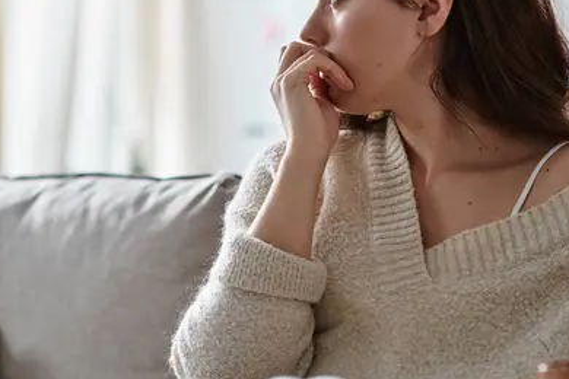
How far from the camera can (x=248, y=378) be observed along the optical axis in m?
1.80

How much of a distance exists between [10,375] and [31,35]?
1.72 meters

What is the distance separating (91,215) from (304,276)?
0.62 meters

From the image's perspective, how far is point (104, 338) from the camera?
222 cm

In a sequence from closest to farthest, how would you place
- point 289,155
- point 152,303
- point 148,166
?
1. point 289,155
2. point 152,303
3. point 148,166

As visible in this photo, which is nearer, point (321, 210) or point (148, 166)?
point (321, 210)

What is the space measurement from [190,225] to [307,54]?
42 cm

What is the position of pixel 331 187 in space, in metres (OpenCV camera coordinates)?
(0.06, 0.00, 1.94)

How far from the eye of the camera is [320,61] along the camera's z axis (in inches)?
74.3

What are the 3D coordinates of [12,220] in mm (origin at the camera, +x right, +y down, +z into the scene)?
(-452, 52, 2395)

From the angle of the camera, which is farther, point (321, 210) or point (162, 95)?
point (162, 95)

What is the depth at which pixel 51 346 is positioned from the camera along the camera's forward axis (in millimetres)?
2270

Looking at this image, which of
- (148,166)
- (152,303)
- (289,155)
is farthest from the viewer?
(148,166)

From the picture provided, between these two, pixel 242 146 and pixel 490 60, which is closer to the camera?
pixel 490 60

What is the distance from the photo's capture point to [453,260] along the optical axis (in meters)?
1.81

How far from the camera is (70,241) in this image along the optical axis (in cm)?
232

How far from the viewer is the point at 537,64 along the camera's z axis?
6.24ft

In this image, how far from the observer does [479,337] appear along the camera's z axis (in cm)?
177

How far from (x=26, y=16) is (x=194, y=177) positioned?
1.67 m

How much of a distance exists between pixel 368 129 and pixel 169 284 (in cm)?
42

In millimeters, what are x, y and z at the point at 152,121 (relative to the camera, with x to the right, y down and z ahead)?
(-408, -210, 4438)

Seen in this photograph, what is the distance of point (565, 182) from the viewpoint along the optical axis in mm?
1826

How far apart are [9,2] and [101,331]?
180 centimetres
